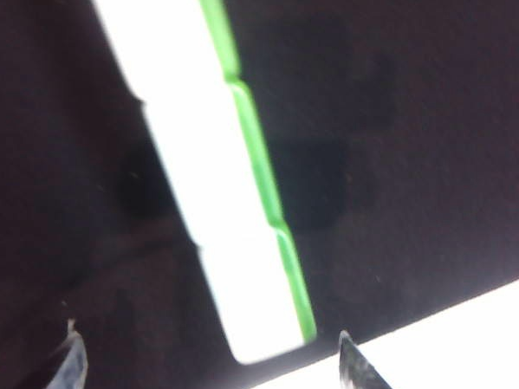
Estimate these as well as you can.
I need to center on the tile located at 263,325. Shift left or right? Right
